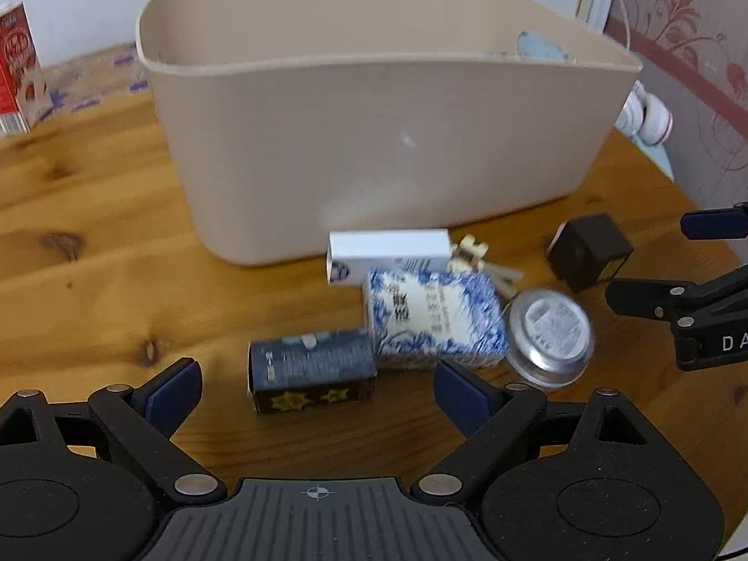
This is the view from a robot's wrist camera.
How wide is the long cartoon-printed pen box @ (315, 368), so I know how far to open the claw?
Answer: It's about 3 cm across.
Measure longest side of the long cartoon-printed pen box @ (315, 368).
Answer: Around 5 cm long.
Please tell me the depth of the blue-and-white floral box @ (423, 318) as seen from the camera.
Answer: Its depth is about 18 cm.
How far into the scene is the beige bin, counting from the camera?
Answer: Depth: 14 cm.
